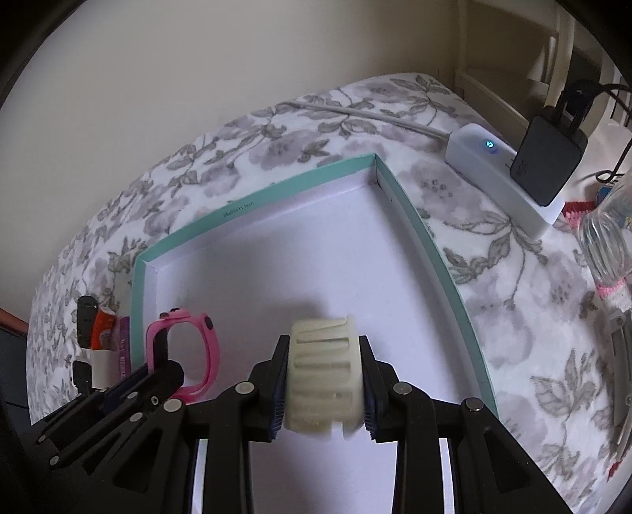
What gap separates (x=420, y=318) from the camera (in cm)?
14.0

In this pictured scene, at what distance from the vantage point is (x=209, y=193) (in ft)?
0.75

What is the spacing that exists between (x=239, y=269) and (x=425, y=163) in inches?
7.19

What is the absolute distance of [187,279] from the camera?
0.19 metres

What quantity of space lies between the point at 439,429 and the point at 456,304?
74mm

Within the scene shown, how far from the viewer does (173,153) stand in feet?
0.98

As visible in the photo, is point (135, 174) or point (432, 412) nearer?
point (432, 412)

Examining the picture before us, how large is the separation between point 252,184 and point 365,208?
11.4 centimetres

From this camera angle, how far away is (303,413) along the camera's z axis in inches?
3.27

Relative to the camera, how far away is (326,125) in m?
0.23

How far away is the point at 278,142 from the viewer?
235mm

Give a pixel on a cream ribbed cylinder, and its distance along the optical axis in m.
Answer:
[324,376], 0.091 m

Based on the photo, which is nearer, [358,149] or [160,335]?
[160,335]

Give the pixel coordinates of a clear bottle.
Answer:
(608,237)

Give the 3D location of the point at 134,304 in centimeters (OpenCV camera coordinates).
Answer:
(-15.9, 2.2, 16.3)

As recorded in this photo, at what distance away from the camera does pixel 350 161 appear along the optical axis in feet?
0.54

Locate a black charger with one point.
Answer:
(549, 162)

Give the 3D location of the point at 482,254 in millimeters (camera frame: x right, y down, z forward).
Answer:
(116, -17, 147)

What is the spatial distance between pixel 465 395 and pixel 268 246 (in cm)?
17.1

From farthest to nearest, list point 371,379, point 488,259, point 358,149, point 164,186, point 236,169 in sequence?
point 164,186 > point 236,169 > point 358,149 > point 488,259 > point 371,379

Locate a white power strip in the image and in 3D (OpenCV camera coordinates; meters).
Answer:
(502,178), at (0.141, -0.077, 0.137)
